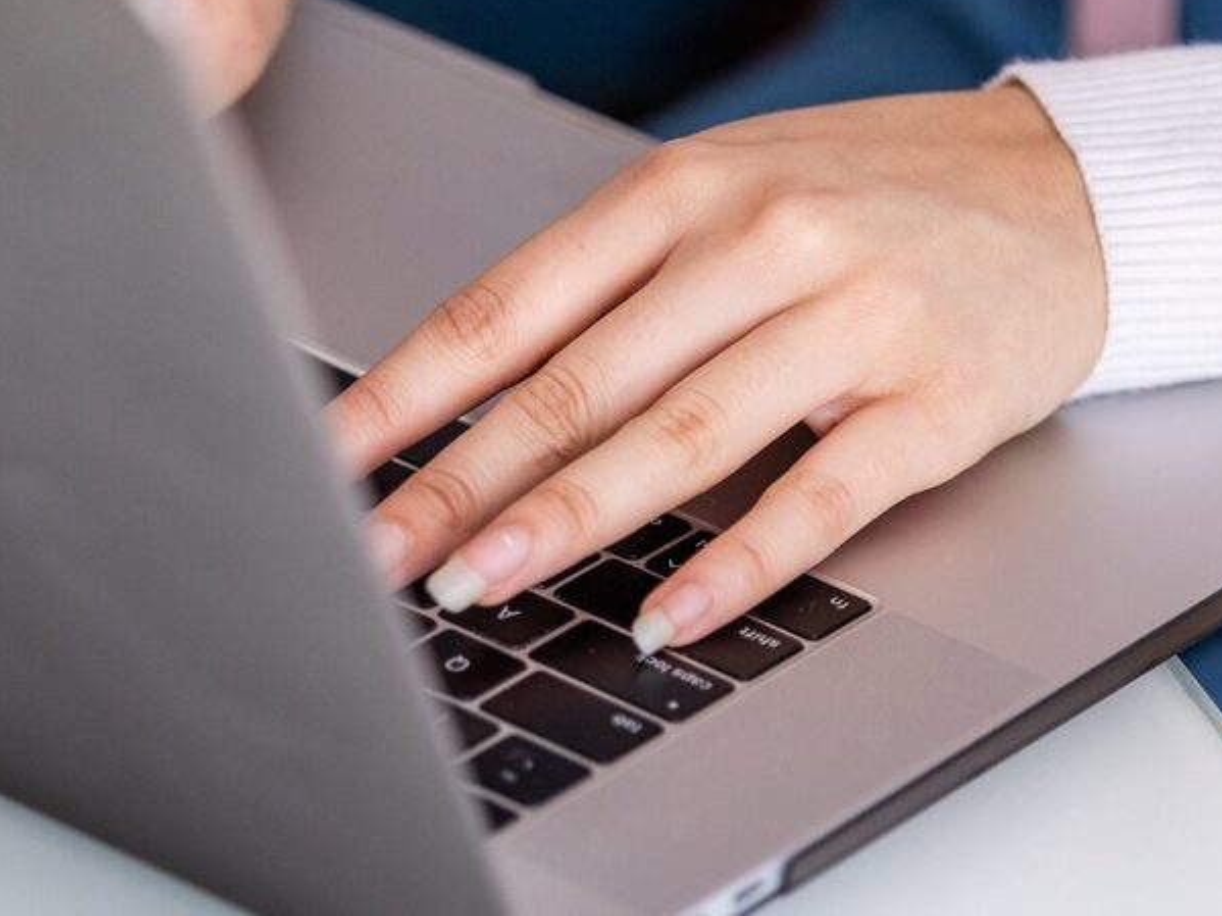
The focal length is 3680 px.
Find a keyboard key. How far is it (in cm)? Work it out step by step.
Location: (631, 672)
Edge pixels: (543, 645), (717, 698)
Apparent size = sqrt((717 - 543)^2 + (698 - 645)^2) = 182 px
Real size ≈ 3.4 cm
Depth = focal length * real size / apparent size = 3680 * 3.4 / 182 = 68.7 cm
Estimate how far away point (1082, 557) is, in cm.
73.6
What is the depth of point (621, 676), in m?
0.695
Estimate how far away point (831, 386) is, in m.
0.764
